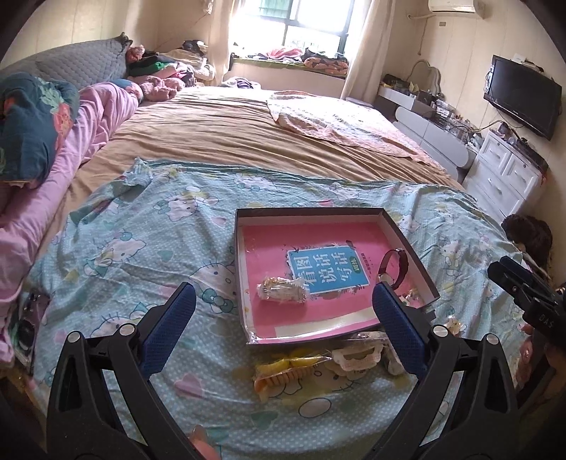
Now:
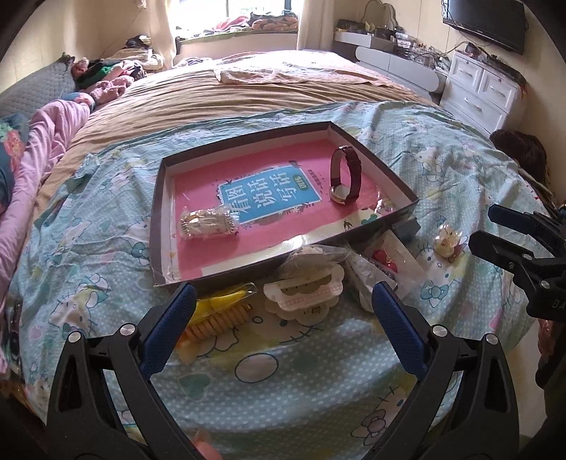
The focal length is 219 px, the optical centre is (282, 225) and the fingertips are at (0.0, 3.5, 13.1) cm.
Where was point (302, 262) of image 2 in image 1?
[363, 340]
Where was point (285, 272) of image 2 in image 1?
[349, 345]
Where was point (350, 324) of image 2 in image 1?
[379, 382]
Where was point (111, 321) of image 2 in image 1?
[179, 358]
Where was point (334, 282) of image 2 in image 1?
[376, 353]
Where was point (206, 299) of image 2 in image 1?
[288, 359]
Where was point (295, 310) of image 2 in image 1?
[350, 371]
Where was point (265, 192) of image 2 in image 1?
[328, 269]
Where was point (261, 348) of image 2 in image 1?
[320, 394]
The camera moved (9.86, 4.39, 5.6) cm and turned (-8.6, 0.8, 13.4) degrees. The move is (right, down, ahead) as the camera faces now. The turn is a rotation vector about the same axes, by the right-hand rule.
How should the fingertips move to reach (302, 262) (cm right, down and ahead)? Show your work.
Match in image 1: (363, 340)
Lens distortion: too large to triangulate
Depth by eye: about 16.6 cm
Right of the camera = (x - centre x) * depth / focal length = (302 - 282) * 16.6 / 219 = 1.5 cm
Down from the camera = (y - centre y) * depth / focal length = (262 - 225) * 16.6 / 219 = 2.8 cm
From the fingertips = (right, down, depth) - fingertips = (1.5, 2.8, 16.6) - (0.0, 3.5, 13.1) = (1.5, -0.7, 3.5) cm
Between the fingers? no
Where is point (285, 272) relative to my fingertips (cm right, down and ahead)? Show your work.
Match in image 1: (349, 345)
Lens distortion: too large to triangulate
Depth by eye: about 18.0 cm
Right of the camera = (x - centre x) * depth / focal length = (285 - 282) * 18.0 / 219 = 0.2 cm
Down from the camera = (y - centre y) * depth / focal length = (272 - 225) * 18.0 / 219 = 3.9 cm
From the fingertips = (right, down, depth) - fingertips = (0.2, 3.9, 18.0) - (0.0, 3.5, 13.1) = (0.2, 0.4, 4.9) cm
Between the fingers? no
